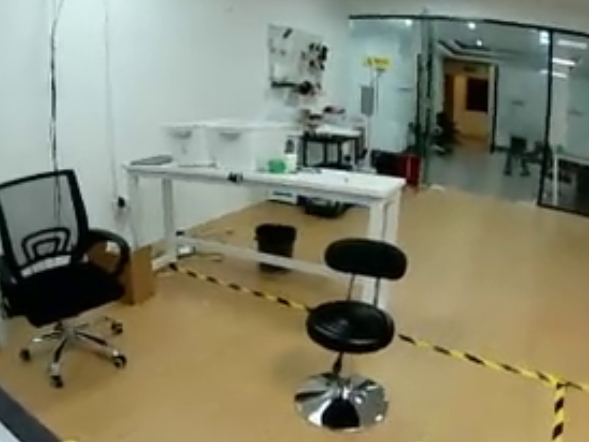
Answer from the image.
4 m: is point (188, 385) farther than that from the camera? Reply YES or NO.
NO
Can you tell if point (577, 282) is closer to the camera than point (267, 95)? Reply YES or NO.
YES
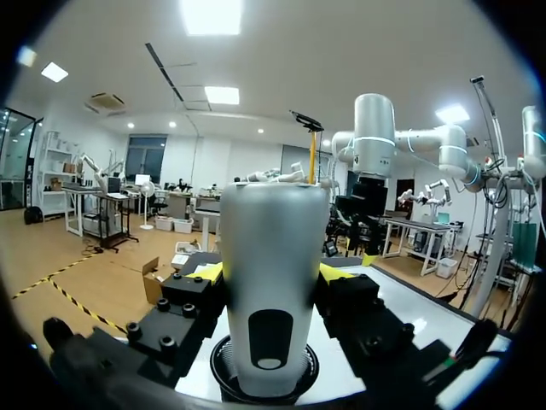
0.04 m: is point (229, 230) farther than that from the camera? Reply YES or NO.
YES
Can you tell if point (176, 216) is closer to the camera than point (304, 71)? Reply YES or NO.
NO
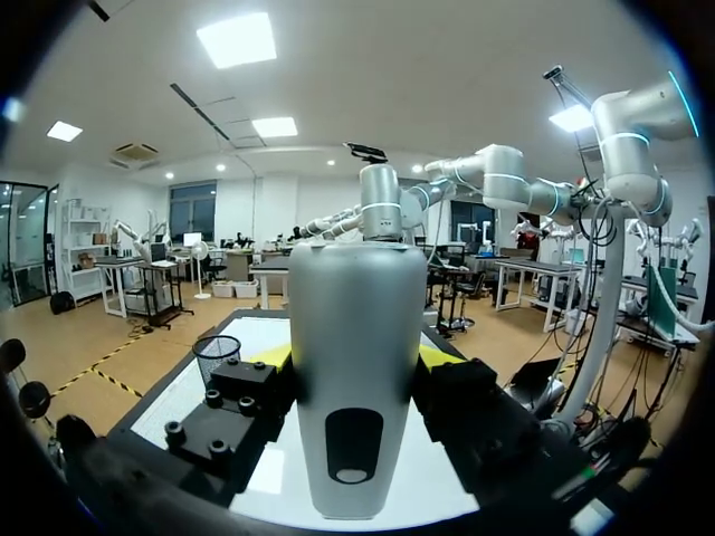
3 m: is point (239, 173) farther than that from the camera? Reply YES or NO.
YES
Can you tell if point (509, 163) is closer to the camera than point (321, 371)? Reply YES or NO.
NO
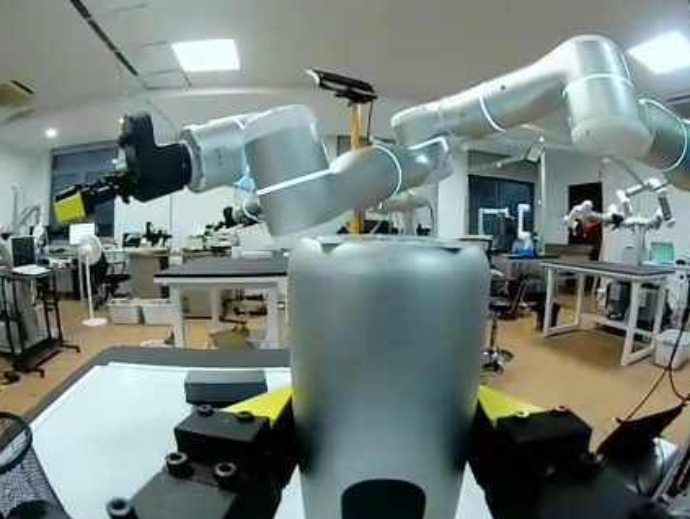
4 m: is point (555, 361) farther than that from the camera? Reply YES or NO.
NO
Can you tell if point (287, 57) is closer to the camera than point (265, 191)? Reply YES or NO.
NO
